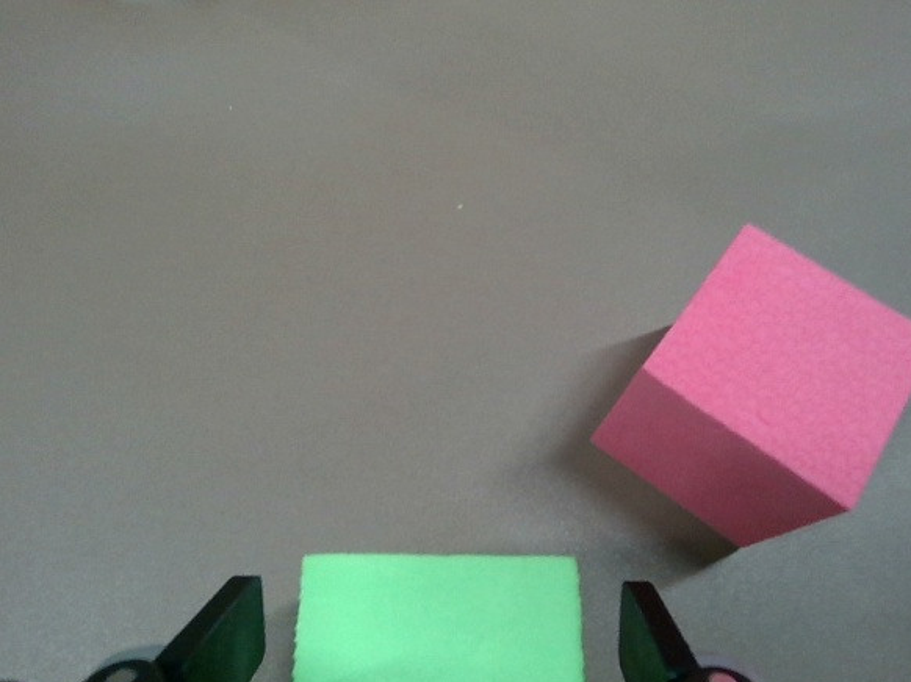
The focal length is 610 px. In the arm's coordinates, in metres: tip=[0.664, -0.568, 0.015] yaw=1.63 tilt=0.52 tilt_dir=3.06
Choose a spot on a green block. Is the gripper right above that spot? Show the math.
Green block: at (429, 653)
Where the gripper would land: (442, 611)
Gap right in the image ~ -0.004 m
Gap up in the image ~ -0.011 m
Image right, in the arm's axes = (cos(yaw), sin(yaw)) = (cos(1.63), sin(1.63)) = (-0.059, 0.998)
Image up, in the arm's axes = (-sin(yaw), cos(yaw)) = (-0.998, -0.059)
Move = gap right * image right + gap up * image up = -0.004 * (-0.059, 0.998) + (-0.011) * (-0.998, -0.059) = (0.011, -0.003) m
Goal = tip + move = (0.664, -0.568) + (0.011, -0.003) = (0.675, -0.571) m
Distance to move = sqrt(0.011**2 + (-0.003)**2) = 0.011 m
Lined up (within 0.02 m)? 0.011 < 0.02, so yes
